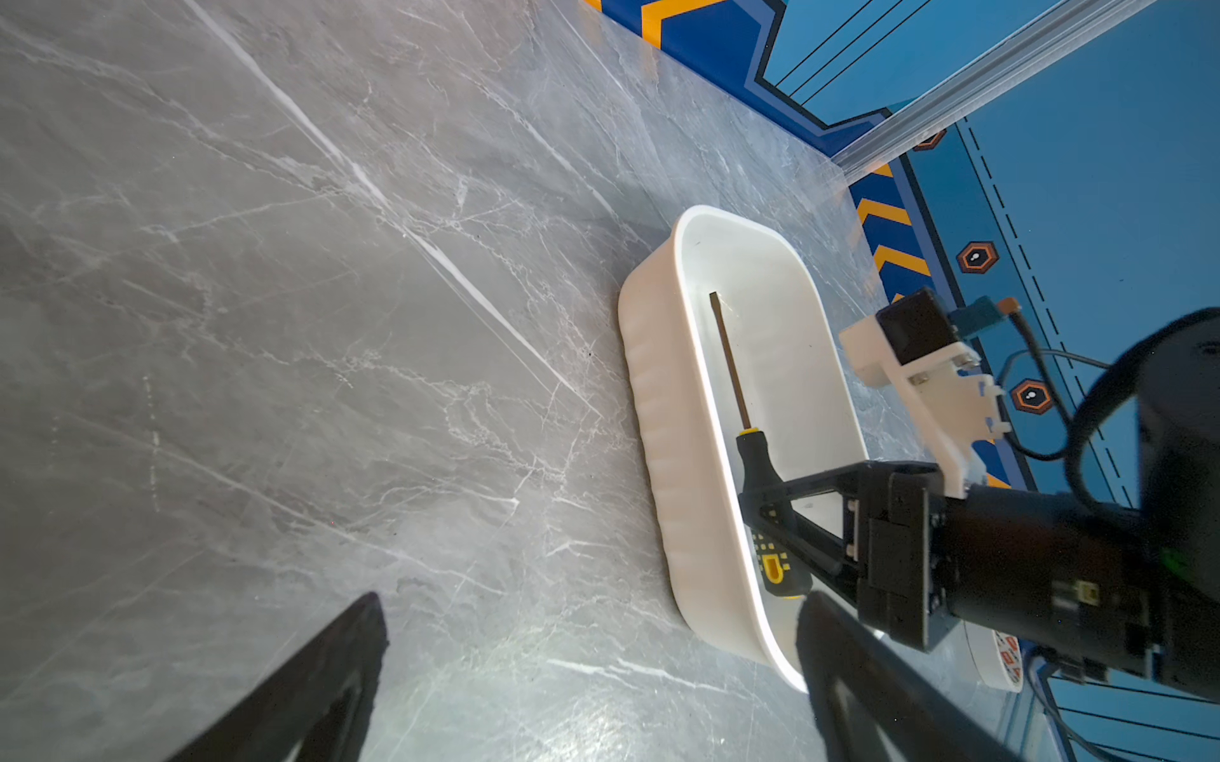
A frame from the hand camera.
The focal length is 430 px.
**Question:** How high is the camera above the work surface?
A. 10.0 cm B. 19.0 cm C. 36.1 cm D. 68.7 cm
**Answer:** B. 19.0 cm

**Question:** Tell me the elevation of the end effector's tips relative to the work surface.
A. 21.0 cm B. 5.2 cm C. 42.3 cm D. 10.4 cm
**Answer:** D. 10.4 cm

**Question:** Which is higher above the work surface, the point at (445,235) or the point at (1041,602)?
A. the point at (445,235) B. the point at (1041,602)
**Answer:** B. the point at (1041,602)

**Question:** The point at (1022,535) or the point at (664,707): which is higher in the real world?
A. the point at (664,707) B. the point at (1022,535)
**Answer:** B. the point at (1022,535)

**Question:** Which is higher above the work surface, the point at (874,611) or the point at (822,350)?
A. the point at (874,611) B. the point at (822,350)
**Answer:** A. the point at (874,611)

